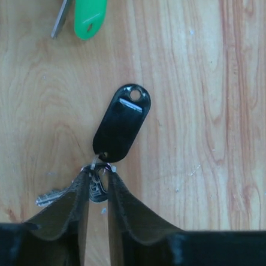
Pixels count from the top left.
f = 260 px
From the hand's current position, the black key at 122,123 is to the right.
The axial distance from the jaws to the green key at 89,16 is 2.1 inches.
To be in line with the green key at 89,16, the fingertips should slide 0.2 inches left.
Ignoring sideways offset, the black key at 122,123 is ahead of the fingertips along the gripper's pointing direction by 1.0 inches.
